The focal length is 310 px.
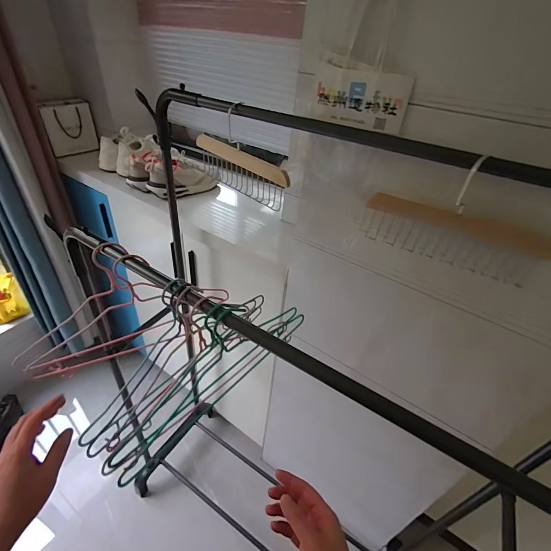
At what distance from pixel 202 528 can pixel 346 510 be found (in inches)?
23.02

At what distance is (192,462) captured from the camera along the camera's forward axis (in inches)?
53.75

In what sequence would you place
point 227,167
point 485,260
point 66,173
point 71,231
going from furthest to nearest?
1. point 66,173
2. point 227,167
3. point 71,231
4. point 485,260

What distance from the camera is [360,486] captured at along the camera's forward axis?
130.5 cm

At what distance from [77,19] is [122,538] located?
1857 millimetres

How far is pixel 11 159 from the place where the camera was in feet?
3.363

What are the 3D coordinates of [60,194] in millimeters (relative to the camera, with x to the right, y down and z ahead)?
(-845, -319, 1201)

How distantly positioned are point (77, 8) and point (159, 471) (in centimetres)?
173.5

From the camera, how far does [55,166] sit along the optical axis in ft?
3.837

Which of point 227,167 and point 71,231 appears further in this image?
point 227,167

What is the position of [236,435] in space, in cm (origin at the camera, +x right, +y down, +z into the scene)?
(-18.3, 74.7, 145.5)

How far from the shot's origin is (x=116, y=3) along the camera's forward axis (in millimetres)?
1041

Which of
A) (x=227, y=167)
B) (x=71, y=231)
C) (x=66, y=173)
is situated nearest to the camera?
(x=71, y=231)

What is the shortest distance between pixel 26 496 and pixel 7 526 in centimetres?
2.7

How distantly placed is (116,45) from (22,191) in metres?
0.624

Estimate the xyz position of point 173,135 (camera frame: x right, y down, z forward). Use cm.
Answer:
(-46.9, -64.2, 141.3)

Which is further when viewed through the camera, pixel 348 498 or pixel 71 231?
pixel 348 498

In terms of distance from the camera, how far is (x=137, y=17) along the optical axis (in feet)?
3.613

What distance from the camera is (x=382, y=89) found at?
1.549 ft

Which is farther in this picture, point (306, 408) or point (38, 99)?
point (306, 408)

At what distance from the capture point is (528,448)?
62.4 cm

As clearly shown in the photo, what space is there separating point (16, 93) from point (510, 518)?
5.652 ft

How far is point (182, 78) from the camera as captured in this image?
4.015 ft
